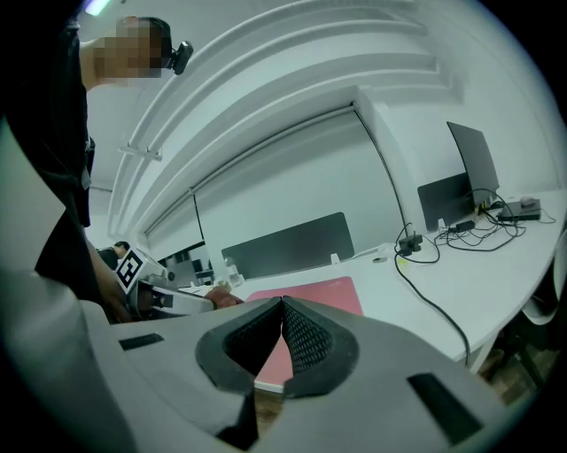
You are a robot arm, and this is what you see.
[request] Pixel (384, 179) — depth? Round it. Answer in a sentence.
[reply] The distance from the camera to pixel (384, 179) comes out to 76 centimeters.
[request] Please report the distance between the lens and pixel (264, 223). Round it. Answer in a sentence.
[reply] The image puts pixel (264, 223) at a depth of 107 centimeters.
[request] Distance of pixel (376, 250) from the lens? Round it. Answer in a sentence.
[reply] Judging by eye, pixel (376, 250) is 60 centimeters from the camera.
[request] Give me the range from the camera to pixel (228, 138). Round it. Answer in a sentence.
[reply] The range from the camera to pixel (228, 138) is 91 centimeters.
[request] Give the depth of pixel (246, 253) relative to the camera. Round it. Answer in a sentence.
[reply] The image puts pixel (246, 253) at a depth of 81 centimeters.
